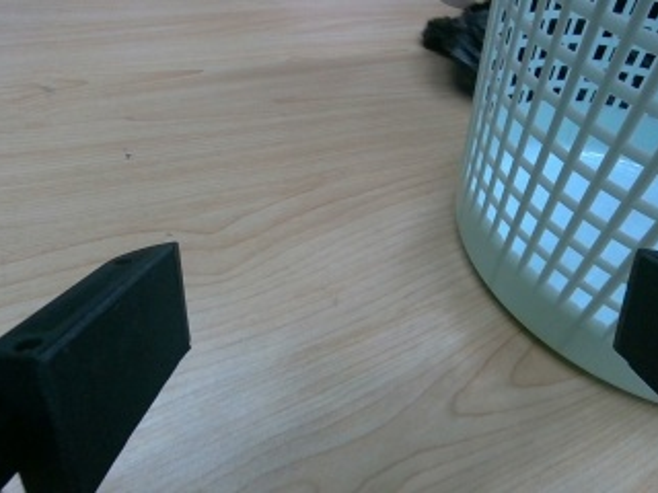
The difference in camera distance, the spot at (x=42, y=165) minus the spot at (x=576, y=411), is 0.074 metres.
The difference in camera distance, the spot at (x=401, y=52) minus the spot at (x=449, y=438), is 0.220 metres.
The difference in camera distance, the spot at (x=480, y=210) minus the spot at (x=278, y=418), is 0.032 metres.
The spot at (x=184, y=159) is at a depth of 0.247 metres.
The actual distance between the spot at (x=42, y=165) and the spot at (x=278, y=418) is close to 0.181 metres.
Going straight from the spot at (x=184, y=159) to the spot at (x=401, y=52) covers 0.220 metres.
The spot at (x=576, y=411) and the spot at (x=449, y=438) are 0.052 metres apart.
